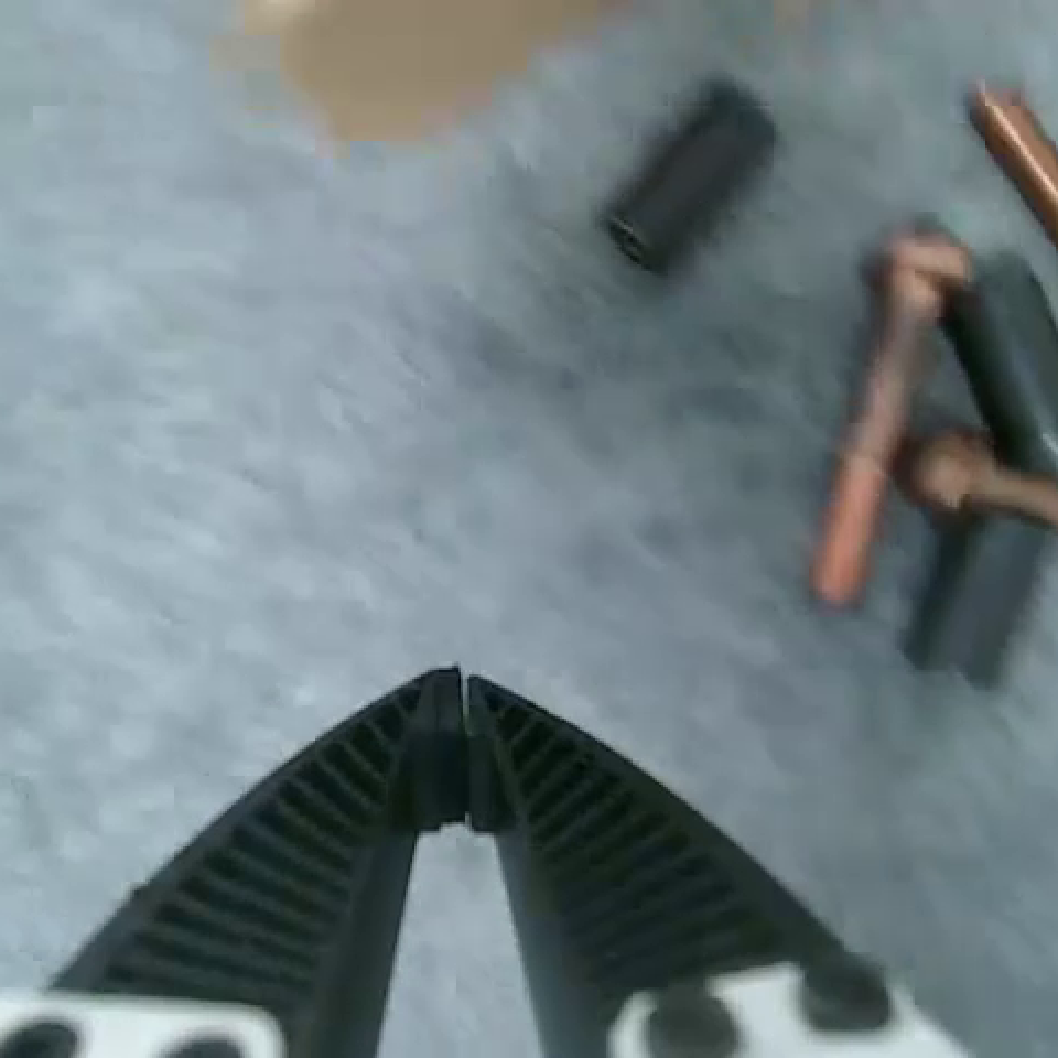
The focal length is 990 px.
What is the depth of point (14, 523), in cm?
22.0
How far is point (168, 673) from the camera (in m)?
0.219
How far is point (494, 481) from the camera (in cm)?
21.2
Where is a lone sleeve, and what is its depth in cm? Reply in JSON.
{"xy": [695, 175], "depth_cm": 19.3}
